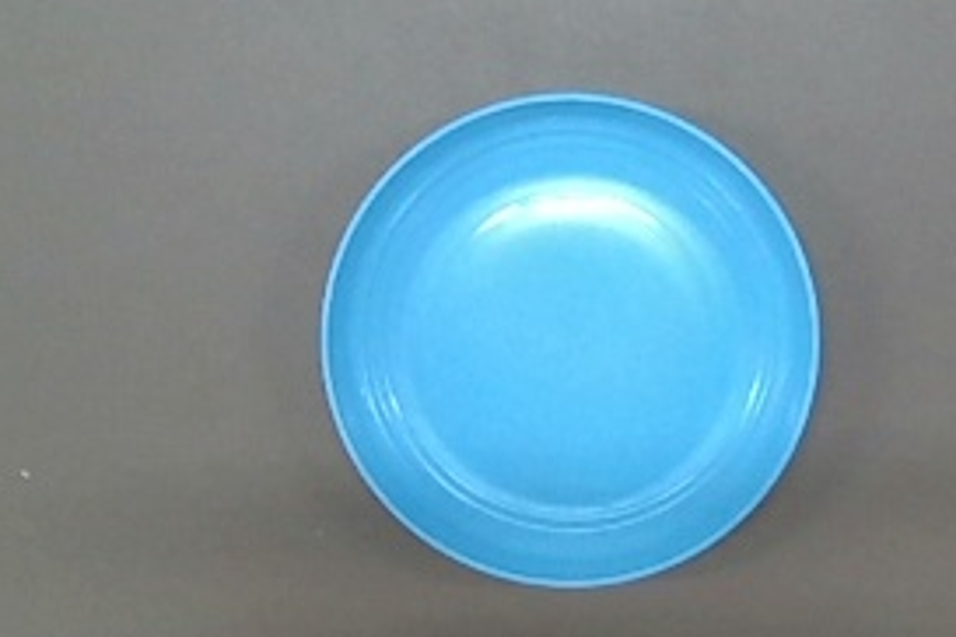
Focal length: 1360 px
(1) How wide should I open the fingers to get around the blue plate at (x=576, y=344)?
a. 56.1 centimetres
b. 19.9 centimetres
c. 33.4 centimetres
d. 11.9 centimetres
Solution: b. 19.9 centimetres
